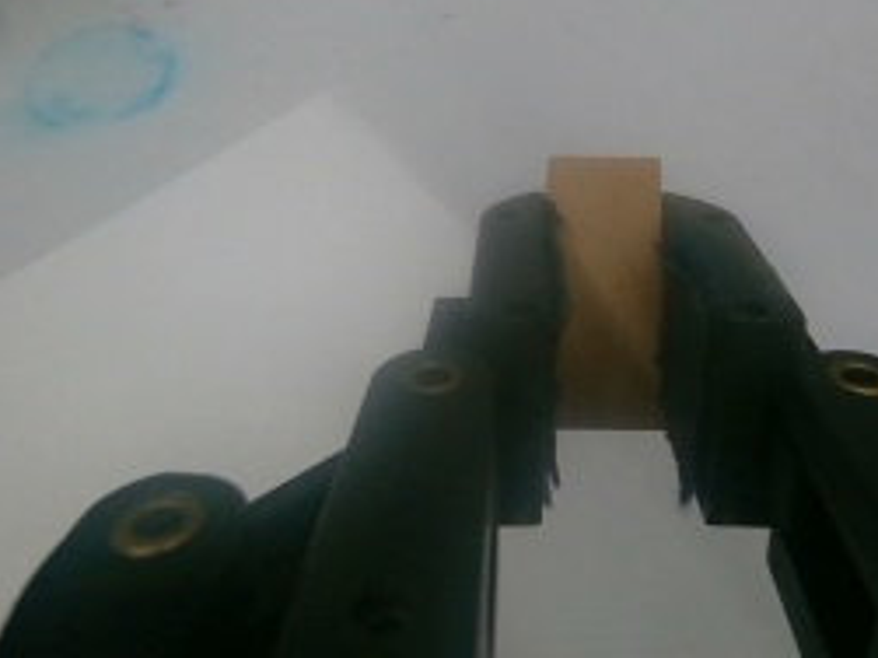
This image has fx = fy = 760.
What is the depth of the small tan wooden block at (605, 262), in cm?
10.7
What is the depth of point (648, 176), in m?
0.109
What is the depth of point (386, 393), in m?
0.073
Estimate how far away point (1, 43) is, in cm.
25.7
